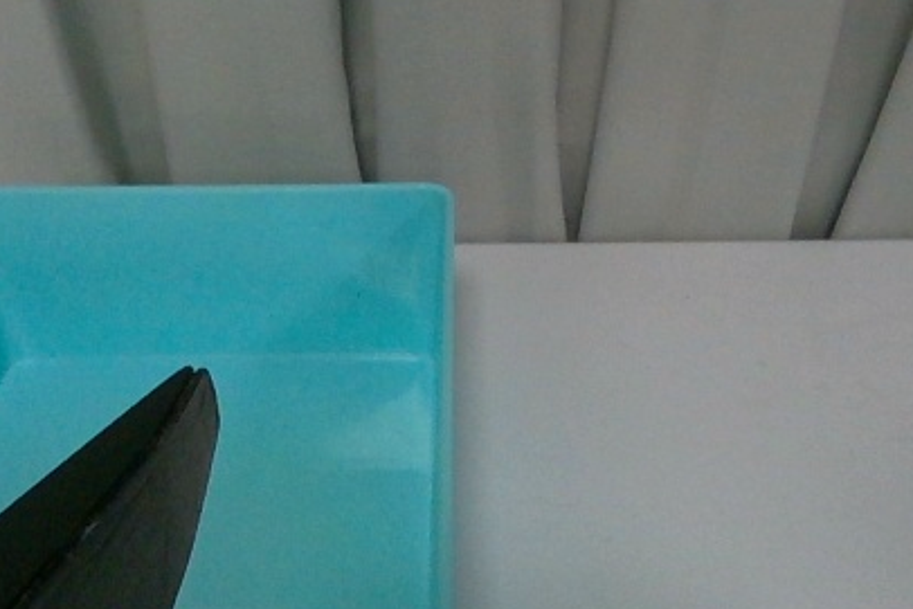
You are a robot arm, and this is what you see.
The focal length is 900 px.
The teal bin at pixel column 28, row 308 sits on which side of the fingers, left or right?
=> Left.
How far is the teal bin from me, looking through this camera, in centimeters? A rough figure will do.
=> 45 centimeters.
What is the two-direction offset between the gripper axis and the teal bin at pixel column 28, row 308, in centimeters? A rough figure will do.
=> 24 centimeters left, 21 centimeters down.
